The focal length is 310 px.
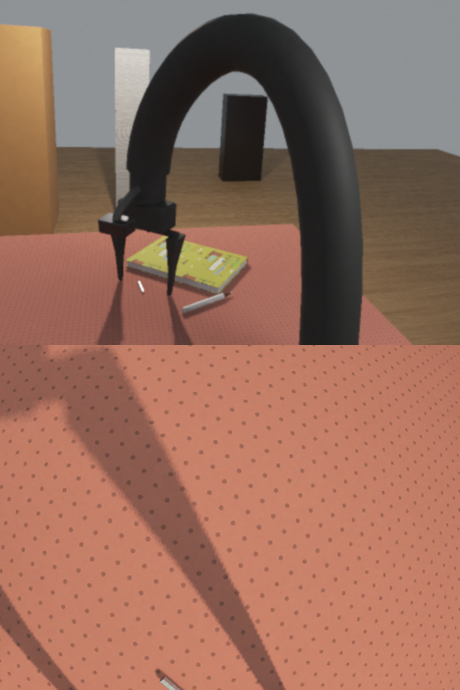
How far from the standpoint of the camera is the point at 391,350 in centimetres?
17.2

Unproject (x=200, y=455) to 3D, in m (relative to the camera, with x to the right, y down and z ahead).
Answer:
(-0.013, -0.029, 0.143)

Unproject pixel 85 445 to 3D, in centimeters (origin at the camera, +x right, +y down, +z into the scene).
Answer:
(-6.8, -3.7, 13.5)

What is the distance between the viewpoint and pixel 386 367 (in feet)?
0.553

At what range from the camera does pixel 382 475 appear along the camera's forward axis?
0.158m

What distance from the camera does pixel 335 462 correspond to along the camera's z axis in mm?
154

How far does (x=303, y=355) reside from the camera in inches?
6.24

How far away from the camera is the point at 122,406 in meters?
0.140

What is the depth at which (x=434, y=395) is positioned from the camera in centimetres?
17.4

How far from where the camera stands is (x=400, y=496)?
0.159 m

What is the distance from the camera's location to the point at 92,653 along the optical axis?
125mm
